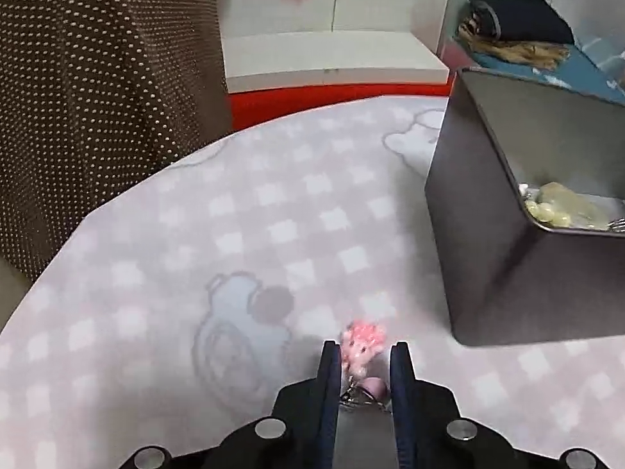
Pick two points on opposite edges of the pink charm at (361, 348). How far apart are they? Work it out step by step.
Actual size ≈ 1.4 cm
Opposite edges: (341, 335), (374, 357)
Apparent size = √((374 - 341)² + (357 - 335)²) = 40 px
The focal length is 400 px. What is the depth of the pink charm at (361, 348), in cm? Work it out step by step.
Distance from the camera = focal length × actual size / apparent size = 400 × 1.4 / 40 = 14.0 cm
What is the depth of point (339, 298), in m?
0.15
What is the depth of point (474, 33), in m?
1.01
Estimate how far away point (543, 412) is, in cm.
13.1
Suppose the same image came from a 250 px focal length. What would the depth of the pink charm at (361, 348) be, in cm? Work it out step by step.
Distance from the camera = focal length × actual size / apparent size = 250 × 1.4 / 40 = 8.8 cm
